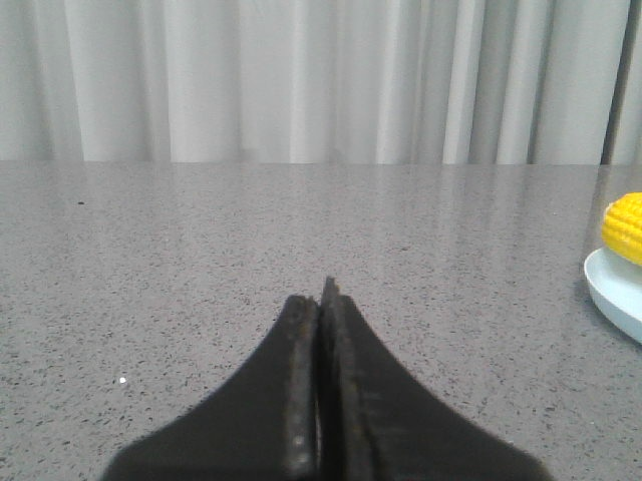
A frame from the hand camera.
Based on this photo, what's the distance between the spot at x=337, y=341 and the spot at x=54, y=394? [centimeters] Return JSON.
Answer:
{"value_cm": 21.6}
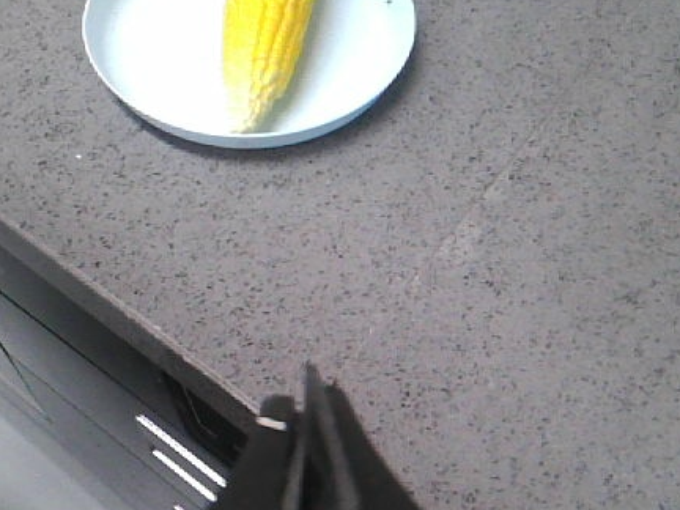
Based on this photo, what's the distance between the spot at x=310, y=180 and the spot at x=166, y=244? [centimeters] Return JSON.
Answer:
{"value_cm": 8.1}
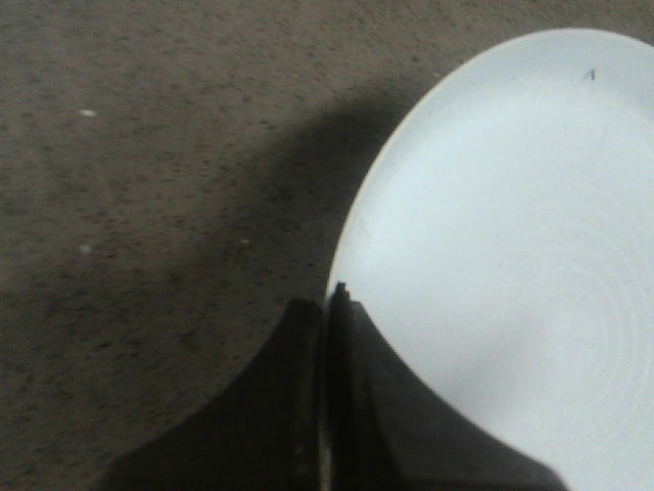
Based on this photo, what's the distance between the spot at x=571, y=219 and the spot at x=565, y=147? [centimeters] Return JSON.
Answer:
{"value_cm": 2.5}
